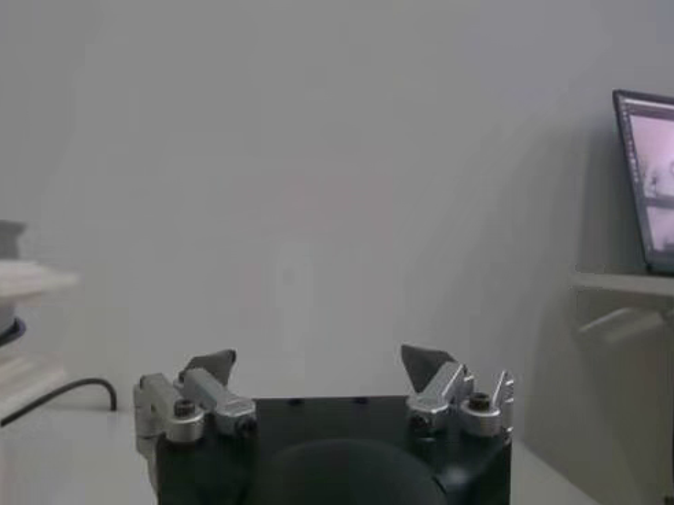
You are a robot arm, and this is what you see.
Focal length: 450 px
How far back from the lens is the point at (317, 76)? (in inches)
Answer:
23.0 inches or so.
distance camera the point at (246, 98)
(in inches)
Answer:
Looks like 22.4 inches.
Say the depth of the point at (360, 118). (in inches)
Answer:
Roughly 23.4 inches.
